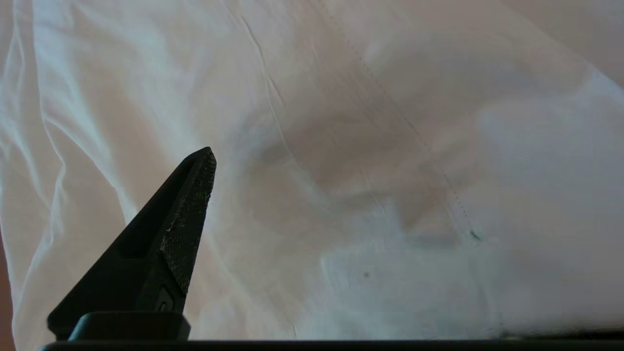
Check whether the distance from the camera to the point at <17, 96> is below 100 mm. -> no
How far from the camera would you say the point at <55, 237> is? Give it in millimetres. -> Approximately 258 mm.
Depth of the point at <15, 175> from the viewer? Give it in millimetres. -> It's roughly 279 mm from the lens.
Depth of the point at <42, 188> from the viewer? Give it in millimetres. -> It's 264 mm away.
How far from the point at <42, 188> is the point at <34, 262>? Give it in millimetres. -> Somewhere around 63 mm.
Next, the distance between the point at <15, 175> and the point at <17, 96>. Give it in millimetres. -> roughly 69 mm
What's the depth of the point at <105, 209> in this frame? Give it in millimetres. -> Estimated at 238 mm.
